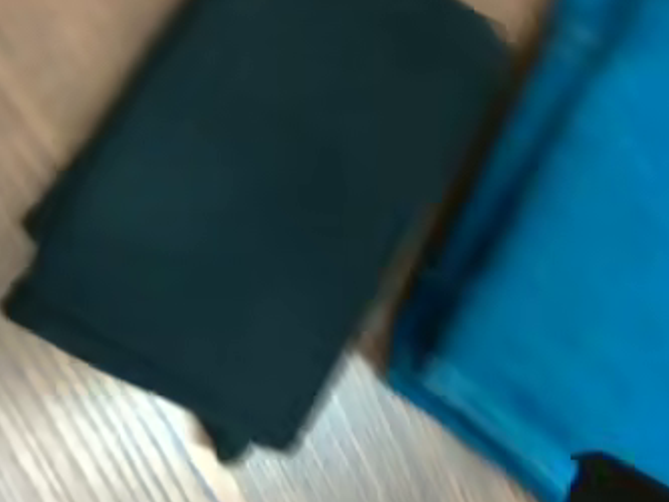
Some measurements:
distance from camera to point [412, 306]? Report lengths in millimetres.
334mm.

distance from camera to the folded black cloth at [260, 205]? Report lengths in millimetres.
283mm.

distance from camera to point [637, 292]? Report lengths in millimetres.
339mm.

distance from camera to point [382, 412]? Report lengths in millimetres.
350mm.

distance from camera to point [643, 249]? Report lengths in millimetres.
341mm.

